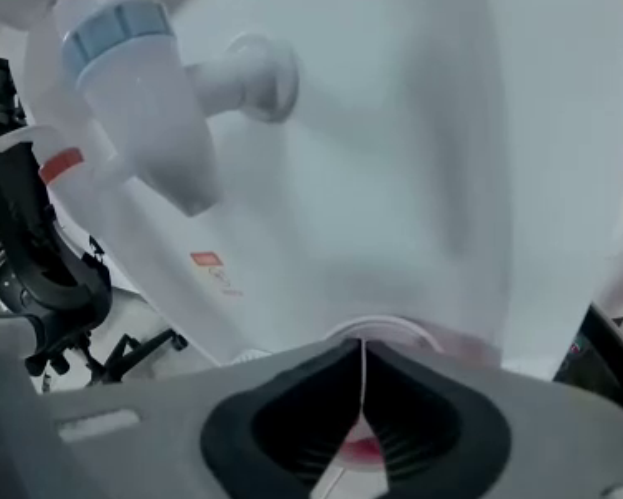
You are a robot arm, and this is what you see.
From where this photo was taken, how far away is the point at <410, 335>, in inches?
4.8 in

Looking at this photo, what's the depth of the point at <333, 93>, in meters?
0.068 m

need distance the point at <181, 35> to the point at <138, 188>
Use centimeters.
11.9 cm

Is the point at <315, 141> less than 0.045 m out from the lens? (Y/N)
N

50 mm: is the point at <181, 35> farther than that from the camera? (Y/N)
Y

